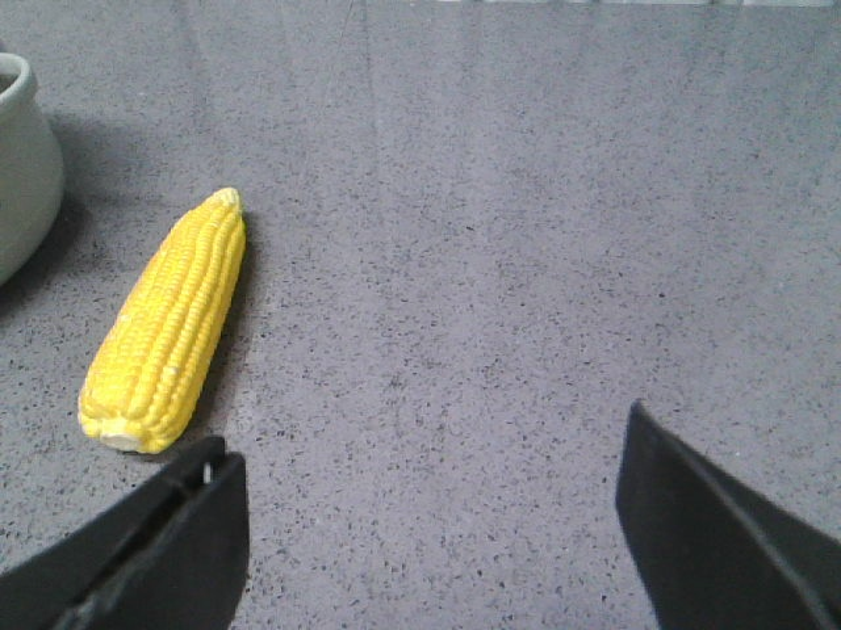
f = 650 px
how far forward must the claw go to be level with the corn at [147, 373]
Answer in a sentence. The remaining forward travel before the fingers are even with the corn at [147, 373] is 16.7 centimetres.
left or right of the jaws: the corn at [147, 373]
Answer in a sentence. The corn at [147, 373] lies to the gripper's left.
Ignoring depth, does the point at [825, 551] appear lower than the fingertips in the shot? Yes.
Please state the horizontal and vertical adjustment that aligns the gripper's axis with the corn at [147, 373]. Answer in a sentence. The alignment correction needed for the corn at [147, 373] in the tool frame is 12.6 centimetres left and 6.4 centimetres down.
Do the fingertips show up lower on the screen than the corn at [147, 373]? Yes.
